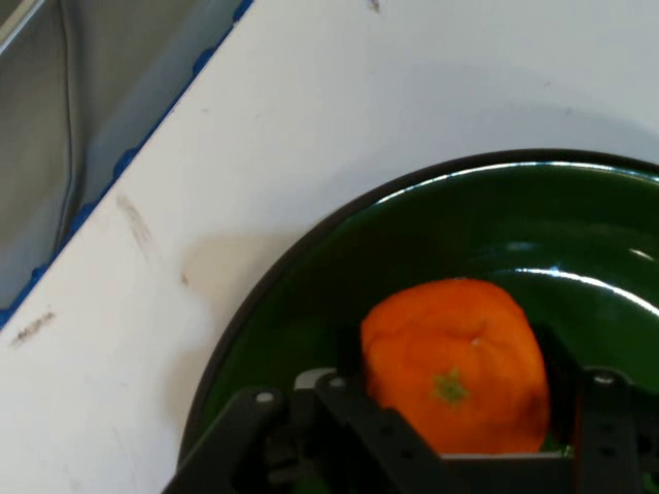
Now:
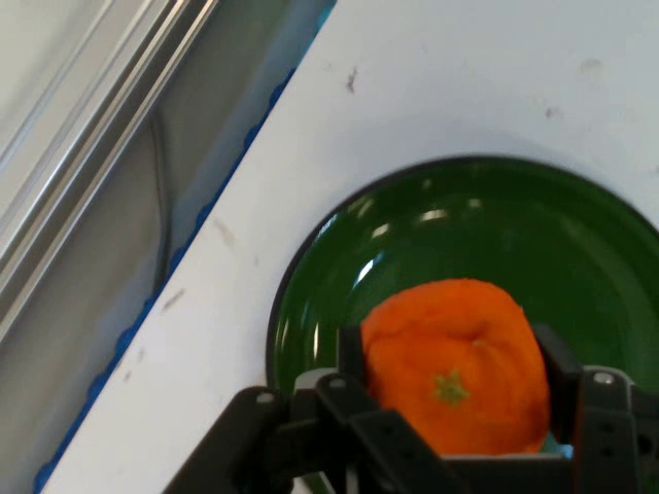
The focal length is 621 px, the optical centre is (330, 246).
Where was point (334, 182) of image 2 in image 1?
[330, 158]
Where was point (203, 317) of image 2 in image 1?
[82, 361]
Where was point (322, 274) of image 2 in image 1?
[298, 321]
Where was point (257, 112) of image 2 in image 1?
[215, 33]
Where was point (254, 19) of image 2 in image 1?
out of view
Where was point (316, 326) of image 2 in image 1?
hidden
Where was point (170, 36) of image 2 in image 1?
out of view
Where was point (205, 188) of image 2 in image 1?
[136, 124]
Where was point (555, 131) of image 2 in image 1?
out of view
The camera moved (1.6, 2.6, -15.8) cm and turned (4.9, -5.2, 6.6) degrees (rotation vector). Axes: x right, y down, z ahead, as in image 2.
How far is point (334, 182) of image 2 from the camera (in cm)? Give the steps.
In image 1: (330, 158)
Lens distortion: small
Corrected for the turn = (330, 158) rotated by (-4.9, 5.2, -6.6) degrees = (379, 209)
Disparity in x = 379 - 334 = 45 px
Pixels from centre = 379 - 330 = 49 px
Depth = (focal length * move right - pixels from centre * move ahead) / disparity = (621 * 1.6 - 49 * (-15.8)) / 45 = (993.6 - (-774.2)) / 45 = 1767.8 / 45 = 39.3 cm
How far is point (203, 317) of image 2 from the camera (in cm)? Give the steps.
In image 1: (82, 361)
Lens distortion: small
Corrected for the turn = (82, 361) rotated by (-4.9, 5.2, -6.6) degrees = (158, 437)
Disparity in y = 437 - 317 = 120 px
Pixels from centre = 437 - 246 = 191 px
Depth = (focal length * move down - pixels from centre * move ahead) / disparity = (621 * 2.6 - 191 * (-15.8)) / 120 = (1614.6 - (-3017.8)) / 120 = 4632.4 / 120 = 38.6 cm
